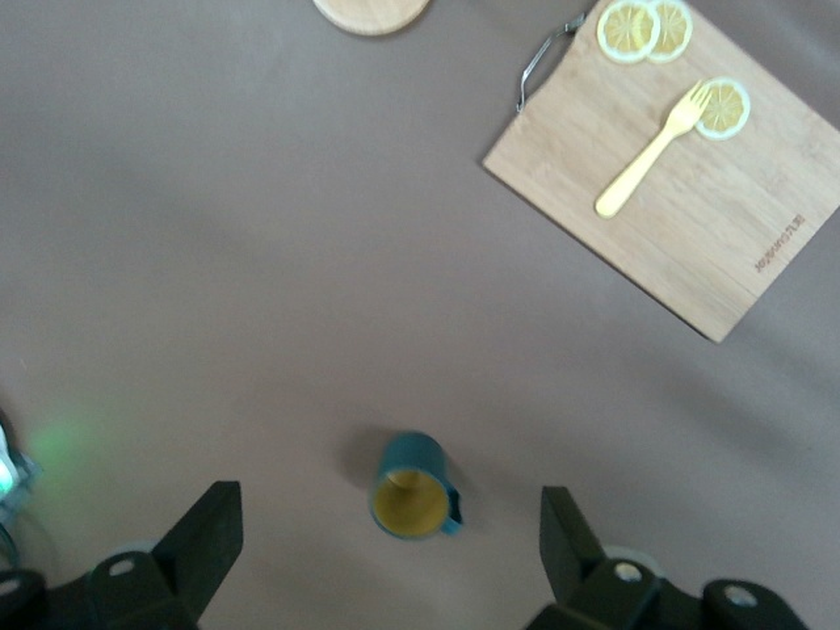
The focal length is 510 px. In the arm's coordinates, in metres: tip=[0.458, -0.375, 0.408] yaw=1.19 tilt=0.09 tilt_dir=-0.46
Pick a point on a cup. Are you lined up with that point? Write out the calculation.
Cup: at (415, 487)
Where the gripper would land: (417, 312)
Error right in the image: about -0.006 m
Error up in the image: about -0.203 m
Image right, in the arm's axes = (cos(yaw), sin(yaw)) = (cos(1.19), sin(1.19)) = (0.372, 0.928)
Image up, in the arm's axes = (-sin(yaw), cos(yaw)) = (-0.928, 0.372)
Move = error right * image right + error up * image up = -0.006 * (0.372, 0.928) + (-0.203) * (-0.928, 0.372) = (0.186, -0.081) m
New position = tip + move = (0.458, -0.375) + (0.186, -0.081) = (0.644, -0.456) m
Length of the move = sqrt(0.186^2 + (-0.081)^2) = 0.203 m
Lined up (within 0.02 m)? 0.203 >= 0.02, so no
